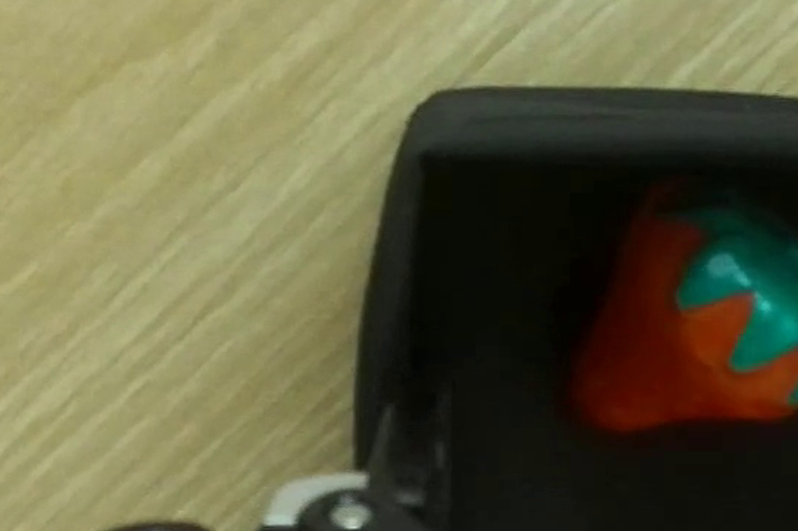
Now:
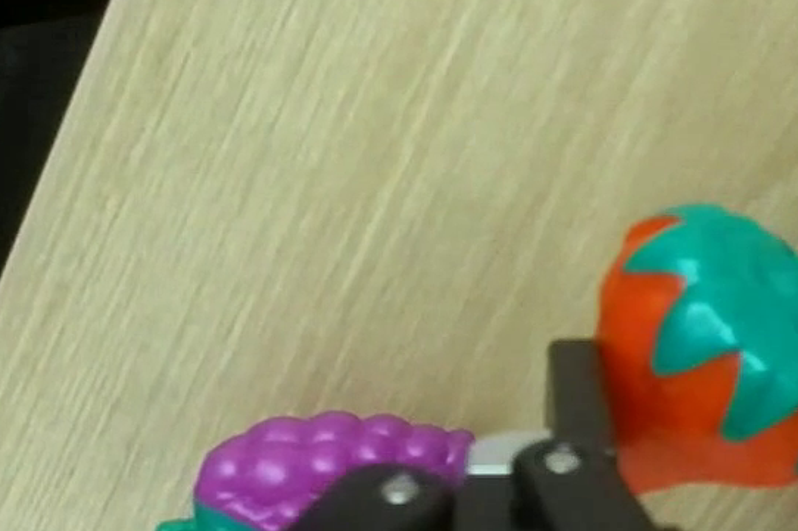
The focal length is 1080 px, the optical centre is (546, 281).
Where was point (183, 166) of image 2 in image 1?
out of view
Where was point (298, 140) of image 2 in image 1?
out of view
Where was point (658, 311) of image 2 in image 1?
moved
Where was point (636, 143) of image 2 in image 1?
out of view
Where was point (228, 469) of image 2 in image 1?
out of view
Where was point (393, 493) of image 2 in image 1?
on the gripper
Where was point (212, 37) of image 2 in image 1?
out of view
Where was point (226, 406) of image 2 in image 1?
out of view
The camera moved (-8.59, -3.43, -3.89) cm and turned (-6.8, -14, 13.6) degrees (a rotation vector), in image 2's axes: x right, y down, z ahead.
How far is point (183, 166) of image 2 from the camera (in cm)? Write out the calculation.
Same point in image 1: out of view, so can't triangulate
Estimated depth ~ 25.8 cm
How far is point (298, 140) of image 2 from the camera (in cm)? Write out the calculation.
Same point in image 1: out of view, so can't triangulate
Estimated depth ~ 25.4 cm
